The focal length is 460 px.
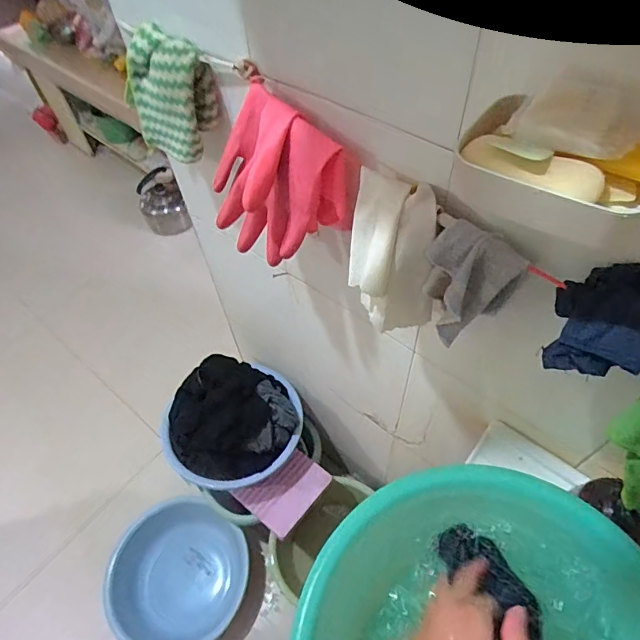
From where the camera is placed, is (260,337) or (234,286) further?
(260,337)

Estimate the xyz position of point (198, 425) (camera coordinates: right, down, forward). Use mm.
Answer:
(-254, 222, 961)

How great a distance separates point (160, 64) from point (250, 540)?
1.046 meters

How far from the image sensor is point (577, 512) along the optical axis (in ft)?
1.537

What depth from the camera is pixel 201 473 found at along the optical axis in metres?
0.974

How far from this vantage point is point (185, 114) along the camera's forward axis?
561 millimetres

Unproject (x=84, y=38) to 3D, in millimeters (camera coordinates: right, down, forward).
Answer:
(-912, -1087, 1778)

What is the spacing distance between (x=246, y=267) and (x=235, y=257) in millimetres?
30

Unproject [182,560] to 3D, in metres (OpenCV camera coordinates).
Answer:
(-0.360, 0.632, 1.208)

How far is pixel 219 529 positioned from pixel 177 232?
1128 mm

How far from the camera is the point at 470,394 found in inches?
24.74

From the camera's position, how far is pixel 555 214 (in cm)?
27.0

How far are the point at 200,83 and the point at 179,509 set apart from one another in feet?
3.489

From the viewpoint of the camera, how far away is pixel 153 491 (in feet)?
4.497

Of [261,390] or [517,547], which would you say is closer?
[517,547]

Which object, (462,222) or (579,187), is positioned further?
(462,222)

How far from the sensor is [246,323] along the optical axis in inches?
42.55

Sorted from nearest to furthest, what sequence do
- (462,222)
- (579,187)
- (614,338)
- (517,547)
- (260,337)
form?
(579,187), (614,338), (462,222), (517,547), (260,337)

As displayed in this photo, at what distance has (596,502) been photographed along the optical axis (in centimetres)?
48.8

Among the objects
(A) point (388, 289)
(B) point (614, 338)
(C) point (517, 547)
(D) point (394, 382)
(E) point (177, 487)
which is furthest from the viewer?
(E) point (177, 487)

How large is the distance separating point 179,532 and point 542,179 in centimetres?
124.9

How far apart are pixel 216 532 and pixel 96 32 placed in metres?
1.785

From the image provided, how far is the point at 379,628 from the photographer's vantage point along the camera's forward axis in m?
0.481
